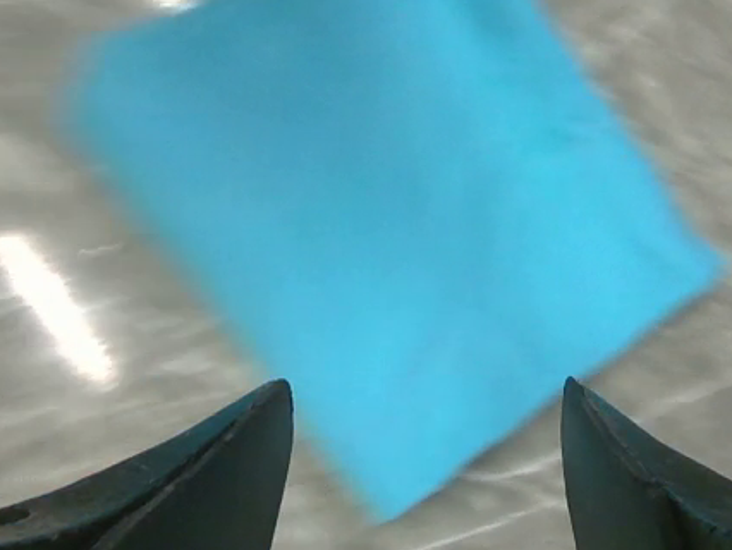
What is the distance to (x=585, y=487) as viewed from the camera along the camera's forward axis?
0.115 m

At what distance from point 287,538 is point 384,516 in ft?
0.167

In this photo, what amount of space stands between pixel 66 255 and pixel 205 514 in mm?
252

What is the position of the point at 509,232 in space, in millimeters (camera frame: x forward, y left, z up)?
(305, -66, 19)

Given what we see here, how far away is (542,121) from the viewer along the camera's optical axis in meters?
0.322

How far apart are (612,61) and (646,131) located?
3.9cm

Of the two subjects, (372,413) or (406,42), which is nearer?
(372,413)

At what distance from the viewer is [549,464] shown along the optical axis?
0.315 m

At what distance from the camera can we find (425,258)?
305 millimetres

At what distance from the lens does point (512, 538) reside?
1.023ft

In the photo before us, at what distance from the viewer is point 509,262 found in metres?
0.302

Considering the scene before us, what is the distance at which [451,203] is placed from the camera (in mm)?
312

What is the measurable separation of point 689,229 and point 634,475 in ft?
0.892

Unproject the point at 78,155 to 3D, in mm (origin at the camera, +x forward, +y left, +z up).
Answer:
(324, 128, 53)

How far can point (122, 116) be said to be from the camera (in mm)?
313

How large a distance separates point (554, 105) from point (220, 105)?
0.155m

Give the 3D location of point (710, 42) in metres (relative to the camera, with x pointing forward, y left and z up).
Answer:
(0.331, -0.175, 0.119)

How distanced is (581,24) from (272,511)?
290 millimetres

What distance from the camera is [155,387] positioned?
31.6cm

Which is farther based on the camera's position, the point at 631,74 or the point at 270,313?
the point at 631,74

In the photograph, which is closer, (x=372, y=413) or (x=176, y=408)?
(x=372, y=413)
